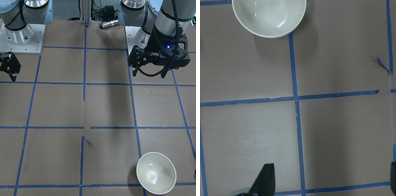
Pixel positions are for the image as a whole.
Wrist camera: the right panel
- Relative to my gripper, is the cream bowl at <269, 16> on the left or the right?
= left
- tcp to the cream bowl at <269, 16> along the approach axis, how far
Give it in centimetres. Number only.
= 30.6
